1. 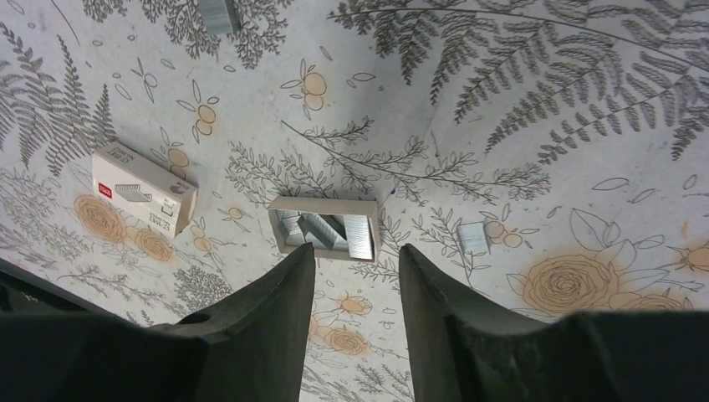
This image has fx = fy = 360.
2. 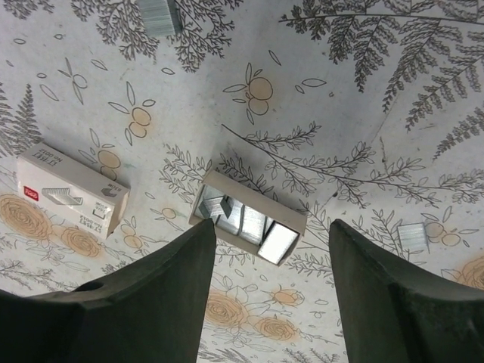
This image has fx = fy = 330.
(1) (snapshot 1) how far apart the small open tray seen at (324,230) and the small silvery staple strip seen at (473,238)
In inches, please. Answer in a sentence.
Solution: My estimate is 2.9 inches.
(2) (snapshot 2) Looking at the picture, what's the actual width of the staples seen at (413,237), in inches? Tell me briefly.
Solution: 0.5 inches
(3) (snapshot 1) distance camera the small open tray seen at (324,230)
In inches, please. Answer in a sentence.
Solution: I'd estimate 7.3 inches.
